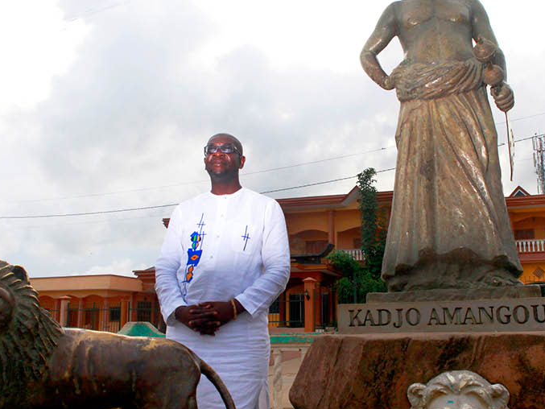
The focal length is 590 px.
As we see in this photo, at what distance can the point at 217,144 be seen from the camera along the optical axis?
9.56 ft

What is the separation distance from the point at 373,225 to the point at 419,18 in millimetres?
15789

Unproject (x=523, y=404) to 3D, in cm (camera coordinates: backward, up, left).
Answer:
(-207, -73, -91)

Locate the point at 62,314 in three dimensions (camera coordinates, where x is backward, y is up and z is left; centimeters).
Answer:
(-1241, -228, 433)

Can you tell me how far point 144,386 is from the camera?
198 centimetres

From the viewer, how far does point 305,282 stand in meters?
14.3

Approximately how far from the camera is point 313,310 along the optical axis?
1476cm

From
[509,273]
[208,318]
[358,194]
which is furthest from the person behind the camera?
[358,194]

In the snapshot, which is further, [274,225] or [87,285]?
[87,285]

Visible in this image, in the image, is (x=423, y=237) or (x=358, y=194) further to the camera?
(x=358, y=194)

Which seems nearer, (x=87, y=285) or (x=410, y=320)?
(x=410, y=320)

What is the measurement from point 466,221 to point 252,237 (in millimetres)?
1120

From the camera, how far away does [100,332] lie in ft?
6.79

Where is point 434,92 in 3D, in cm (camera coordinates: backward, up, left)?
(-318, 62, -90)

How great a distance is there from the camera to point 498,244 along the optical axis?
9.52 ft

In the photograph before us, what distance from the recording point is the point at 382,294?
2.92 m

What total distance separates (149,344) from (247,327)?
631 mm

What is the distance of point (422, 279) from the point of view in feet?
9.92

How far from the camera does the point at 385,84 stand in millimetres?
3429

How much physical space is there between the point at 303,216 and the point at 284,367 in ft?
34.0

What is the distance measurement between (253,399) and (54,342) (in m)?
0.96

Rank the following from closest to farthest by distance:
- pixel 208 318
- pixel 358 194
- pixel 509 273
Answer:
pixel 208 318, pixel 509 273, pixel 358 194

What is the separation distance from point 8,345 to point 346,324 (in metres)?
1.42
